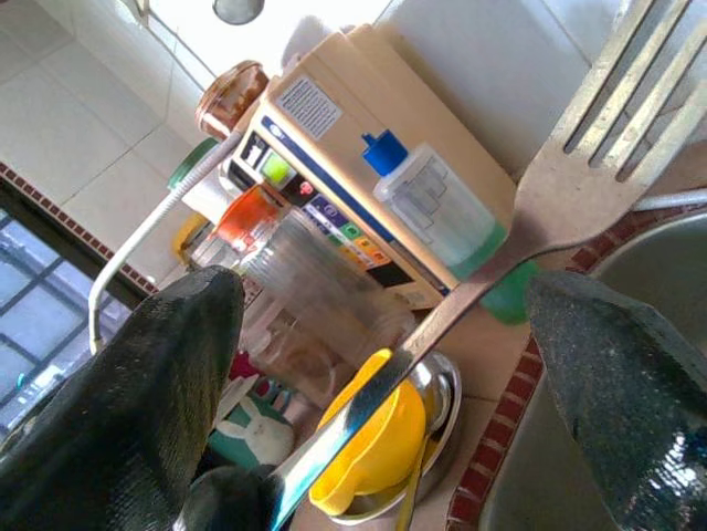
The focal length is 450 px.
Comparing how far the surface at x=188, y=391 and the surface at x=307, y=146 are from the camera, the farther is the surface at x=307, y=146.
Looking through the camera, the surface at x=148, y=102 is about 96.2 cm away.
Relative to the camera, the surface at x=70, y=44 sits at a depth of 93.7 cm.
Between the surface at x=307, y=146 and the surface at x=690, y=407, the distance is 35.7 cm.
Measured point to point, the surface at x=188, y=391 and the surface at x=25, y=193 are 107.0 cm apart.
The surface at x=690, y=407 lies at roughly 5.6 cm from the camera.
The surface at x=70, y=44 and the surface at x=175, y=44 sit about 37.3 cm from each other.
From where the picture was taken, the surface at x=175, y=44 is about 74.0 cm away.
